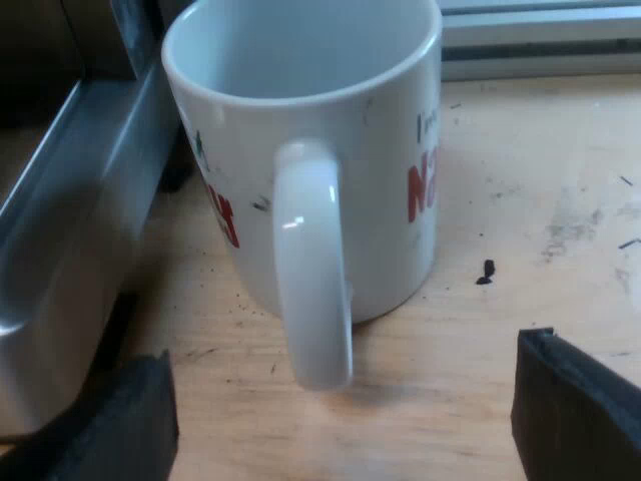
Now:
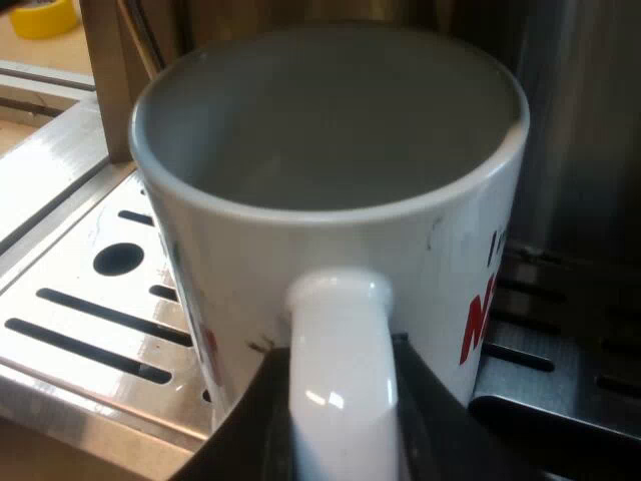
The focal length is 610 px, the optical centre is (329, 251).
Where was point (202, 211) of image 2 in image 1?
moved
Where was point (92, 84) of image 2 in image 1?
out of view
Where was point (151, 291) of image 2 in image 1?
out of view
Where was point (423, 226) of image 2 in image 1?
moved
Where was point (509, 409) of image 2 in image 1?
out of view
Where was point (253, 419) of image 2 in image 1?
on the gripper
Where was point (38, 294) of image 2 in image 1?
out of view
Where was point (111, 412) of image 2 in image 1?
out of view
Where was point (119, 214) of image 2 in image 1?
out of view
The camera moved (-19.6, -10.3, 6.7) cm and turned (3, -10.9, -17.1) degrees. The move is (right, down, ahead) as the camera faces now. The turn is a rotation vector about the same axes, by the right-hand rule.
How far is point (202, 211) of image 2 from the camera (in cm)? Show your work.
Match in image 1: it moved, so can't triangulate
Estimated depth ≈ 10.9 cm
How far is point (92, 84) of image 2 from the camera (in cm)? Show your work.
Match in image 1: out of view, so can't triangulate
Estimated depth ≈ 42.1 cm
